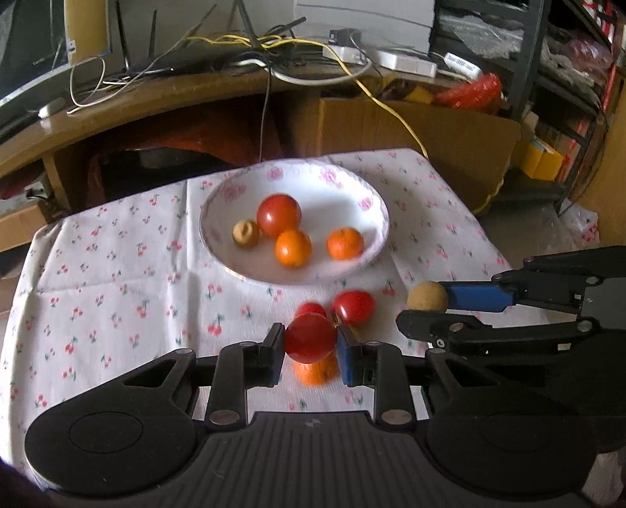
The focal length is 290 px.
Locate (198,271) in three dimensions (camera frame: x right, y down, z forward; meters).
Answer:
(-0.107, 0.008, 0.261)

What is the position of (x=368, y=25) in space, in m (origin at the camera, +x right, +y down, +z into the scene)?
(0.143, -0.603, 0.550)

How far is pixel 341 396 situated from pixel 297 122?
1.426 feet

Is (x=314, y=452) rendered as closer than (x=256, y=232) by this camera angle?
Yes

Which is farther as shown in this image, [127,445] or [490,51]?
[490,51]

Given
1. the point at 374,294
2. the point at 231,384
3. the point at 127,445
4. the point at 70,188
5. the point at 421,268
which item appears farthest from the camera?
the point at 70,188

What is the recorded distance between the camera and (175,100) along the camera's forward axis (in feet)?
0.966

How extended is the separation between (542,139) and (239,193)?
4.012 ft

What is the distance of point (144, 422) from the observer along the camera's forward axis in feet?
0.173

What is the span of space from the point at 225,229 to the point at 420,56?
558 millimetres

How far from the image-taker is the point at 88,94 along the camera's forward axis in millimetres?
360

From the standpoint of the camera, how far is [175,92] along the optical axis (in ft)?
0.946

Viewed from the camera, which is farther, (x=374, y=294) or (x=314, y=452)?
(x=374, y=294)

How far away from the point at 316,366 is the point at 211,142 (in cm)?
36.4

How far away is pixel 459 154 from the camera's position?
0.450 m

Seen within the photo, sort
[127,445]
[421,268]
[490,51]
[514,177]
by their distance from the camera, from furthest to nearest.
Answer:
[514,177] → [490,51] → [421,268] → [127,445]

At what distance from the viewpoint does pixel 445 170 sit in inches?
18.38

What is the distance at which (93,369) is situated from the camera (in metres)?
0.186

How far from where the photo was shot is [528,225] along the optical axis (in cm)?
77.2

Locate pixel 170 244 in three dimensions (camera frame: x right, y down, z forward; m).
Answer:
(-0.148, -0.019, 0.282)

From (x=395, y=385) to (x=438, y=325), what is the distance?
78 mm

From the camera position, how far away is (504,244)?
72.0 cm

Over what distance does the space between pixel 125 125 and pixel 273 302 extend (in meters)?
0.409
